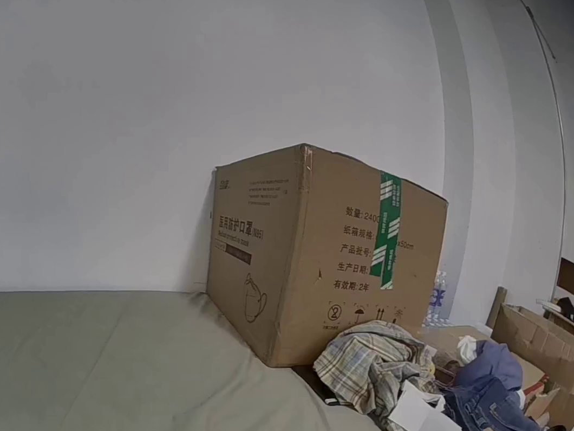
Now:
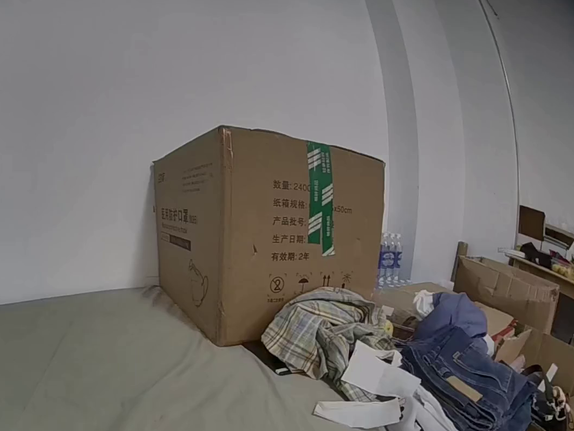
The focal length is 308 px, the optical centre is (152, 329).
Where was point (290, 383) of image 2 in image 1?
[339, 415]
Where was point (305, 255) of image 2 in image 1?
[365, 286]
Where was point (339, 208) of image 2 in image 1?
[403, 243]
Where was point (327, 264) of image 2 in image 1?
[383, 298]
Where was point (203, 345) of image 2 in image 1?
[254, 364]
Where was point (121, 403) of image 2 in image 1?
[172, 416]
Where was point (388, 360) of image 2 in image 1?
[433, 404]
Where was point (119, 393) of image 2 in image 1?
[171, 405]
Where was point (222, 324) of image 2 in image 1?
[276, 345]
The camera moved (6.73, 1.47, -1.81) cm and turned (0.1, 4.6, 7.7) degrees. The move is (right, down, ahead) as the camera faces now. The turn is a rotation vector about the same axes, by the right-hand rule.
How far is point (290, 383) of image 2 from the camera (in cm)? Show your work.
Same point in image 1: (339, 415)
Lens distortion: too large to triangulate
Depth by eye ≈ 54.7 cm
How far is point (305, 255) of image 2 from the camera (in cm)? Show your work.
Same point in image 1: (365, 286)
Lens distortion: too large to triangulate
Depth by eye ≈ 67.0 cm
